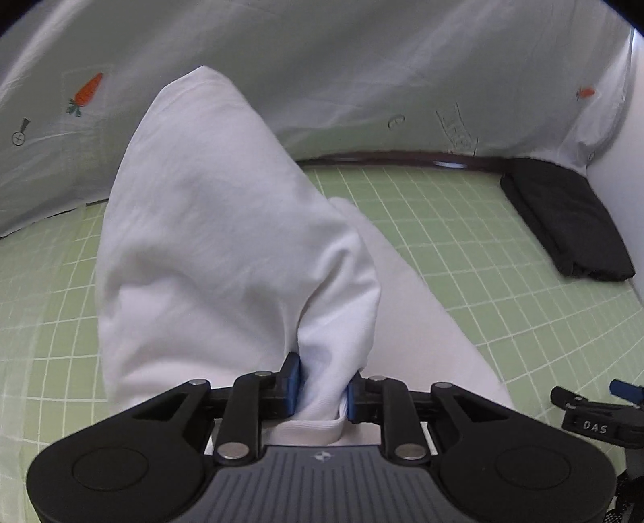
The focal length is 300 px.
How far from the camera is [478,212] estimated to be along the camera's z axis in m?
0.385

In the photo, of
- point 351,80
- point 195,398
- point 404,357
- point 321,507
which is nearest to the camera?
point 321,507

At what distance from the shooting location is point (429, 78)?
0.297 metres

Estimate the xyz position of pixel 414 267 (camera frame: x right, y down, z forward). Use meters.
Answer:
(0.096, -0.027, 0.298)

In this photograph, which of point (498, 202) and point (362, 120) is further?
point (498, 202)

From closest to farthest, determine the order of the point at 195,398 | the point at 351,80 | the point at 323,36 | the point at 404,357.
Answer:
the point at 195,398 < the point at 404,357 < the point at 323,36 < the point at 351,80

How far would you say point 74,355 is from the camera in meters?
0.203

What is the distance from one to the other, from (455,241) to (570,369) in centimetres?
20.6

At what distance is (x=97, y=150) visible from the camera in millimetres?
288

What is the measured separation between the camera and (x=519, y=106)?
0.339m

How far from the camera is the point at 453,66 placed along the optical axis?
28.2 centimetres

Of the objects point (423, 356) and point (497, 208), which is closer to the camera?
point (423, 356)

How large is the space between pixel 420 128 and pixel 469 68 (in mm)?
122

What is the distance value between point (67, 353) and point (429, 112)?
0.517 m

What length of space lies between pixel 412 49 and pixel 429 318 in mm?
327

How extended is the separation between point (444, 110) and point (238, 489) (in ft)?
1.515

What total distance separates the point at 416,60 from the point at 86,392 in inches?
19.73

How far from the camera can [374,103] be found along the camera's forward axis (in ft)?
1.065

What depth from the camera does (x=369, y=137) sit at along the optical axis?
0.366 metres

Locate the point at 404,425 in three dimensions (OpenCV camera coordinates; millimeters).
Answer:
(22, 35, 72)

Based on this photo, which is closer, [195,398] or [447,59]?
[195,398]

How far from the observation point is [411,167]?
445 millimetres

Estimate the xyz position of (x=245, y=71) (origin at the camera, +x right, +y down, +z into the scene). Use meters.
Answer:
(-0.089, -0.262, 0.274)
